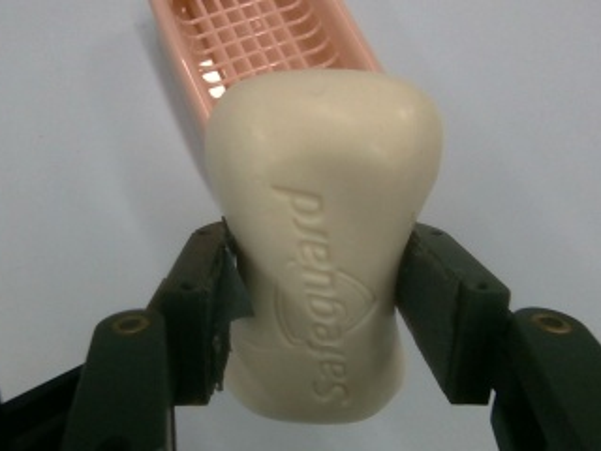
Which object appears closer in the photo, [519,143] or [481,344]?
[481,344]

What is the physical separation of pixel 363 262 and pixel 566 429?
0.149 feet

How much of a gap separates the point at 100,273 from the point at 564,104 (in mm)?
253

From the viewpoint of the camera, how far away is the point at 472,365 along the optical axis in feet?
0.25

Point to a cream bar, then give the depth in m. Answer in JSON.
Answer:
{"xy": [320, 245], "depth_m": 0.087}

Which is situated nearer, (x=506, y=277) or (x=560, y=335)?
(x=560, y=335)

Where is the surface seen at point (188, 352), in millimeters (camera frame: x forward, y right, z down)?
(70, -20, 22)

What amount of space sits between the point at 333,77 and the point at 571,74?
0.21 meters

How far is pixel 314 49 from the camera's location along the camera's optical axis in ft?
0.68

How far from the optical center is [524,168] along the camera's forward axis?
0.704 ft

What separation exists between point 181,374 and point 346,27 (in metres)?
0.18

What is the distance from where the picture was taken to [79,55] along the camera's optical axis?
0.21m

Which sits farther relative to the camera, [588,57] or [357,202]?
[588,57]

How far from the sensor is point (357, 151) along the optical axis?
8.1 cm

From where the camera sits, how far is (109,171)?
0.19 metres

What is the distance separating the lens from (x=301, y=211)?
0.278ft

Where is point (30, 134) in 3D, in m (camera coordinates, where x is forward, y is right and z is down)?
(0.193, -0.133, -0.045)

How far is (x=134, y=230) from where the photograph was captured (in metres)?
0.18
